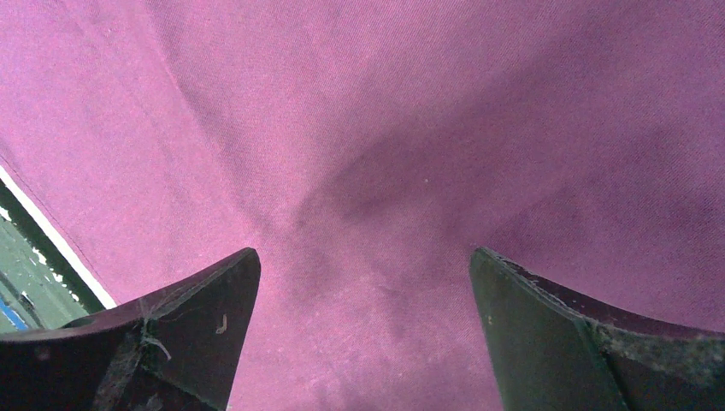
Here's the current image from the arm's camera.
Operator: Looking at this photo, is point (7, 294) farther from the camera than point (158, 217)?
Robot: yes
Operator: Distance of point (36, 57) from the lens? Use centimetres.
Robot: 18.3 centimetres
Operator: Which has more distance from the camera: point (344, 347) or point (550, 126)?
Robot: point (344, 347)
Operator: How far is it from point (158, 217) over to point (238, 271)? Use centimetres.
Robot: 9.7 centimetres
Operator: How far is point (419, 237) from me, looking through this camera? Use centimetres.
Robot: 16.0 centimetres
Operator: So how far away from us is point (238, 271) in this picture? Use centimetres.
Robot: 12.5 centimetres
